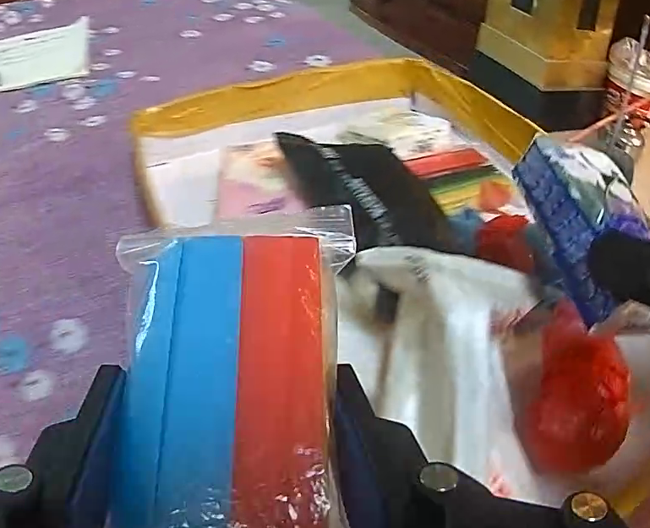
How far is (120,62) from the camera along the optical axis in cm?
47.5

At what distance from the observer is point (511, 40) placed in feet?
6.66

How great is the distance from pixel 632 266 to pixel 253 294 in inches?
4.55

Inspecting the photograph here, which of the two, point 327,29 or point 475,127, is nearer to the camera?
point 475,127

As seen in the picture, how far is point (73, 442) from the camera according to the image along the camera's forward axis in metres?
0.08

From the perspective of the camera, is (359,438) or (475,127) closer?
(359,438)

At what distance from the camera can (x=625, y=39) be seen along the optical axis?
6.415 feet

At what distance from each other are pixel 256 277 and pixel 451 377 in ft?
0.27

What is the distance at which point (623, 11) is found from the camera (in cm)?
189.0

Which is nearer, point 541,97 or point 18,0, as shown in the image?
point 18,0

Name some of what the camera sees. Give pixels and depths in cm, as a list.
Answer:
- tissue pack (562, 223): 17.1 cm
- purple floral tablecloth (25, 198): 29.9 cm
- yellow-rimmed white tray (406, 75): 38.7 cm

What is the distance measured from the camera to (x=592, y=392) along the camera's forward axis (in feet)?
0.57

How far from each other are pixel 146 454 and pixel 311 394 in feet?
0.12

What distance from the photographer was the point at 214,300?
0.397ft

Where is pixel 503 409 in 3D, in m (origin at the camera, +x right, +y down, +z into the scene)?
(0.064, 0.050, 0.170)

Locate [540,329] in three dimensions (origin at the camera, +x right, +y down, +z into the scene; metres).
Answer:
(0.083, 0.025, 0.186)

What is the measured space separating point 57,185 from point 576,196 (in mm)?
305

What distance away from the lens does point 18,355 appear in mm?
212
